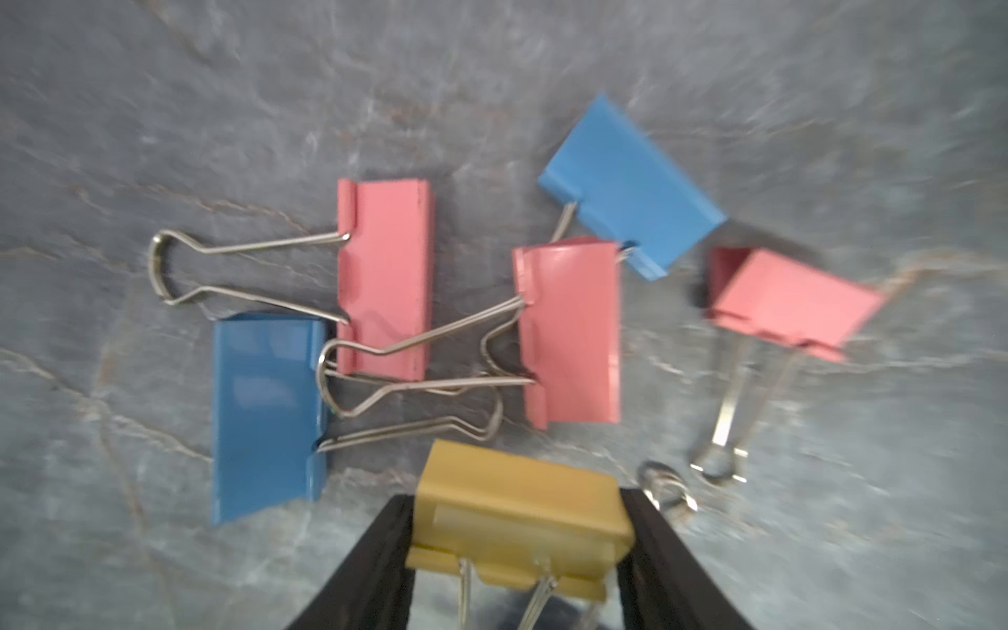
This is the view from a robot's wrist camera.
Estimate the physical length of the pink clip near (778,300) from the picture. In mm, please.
54
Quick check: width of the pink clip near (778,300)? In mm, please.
26
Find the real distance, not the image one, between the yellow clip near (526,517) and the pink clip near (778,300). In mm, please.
105
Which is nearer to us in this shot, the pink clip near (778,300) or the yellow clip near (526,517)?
yellow clip
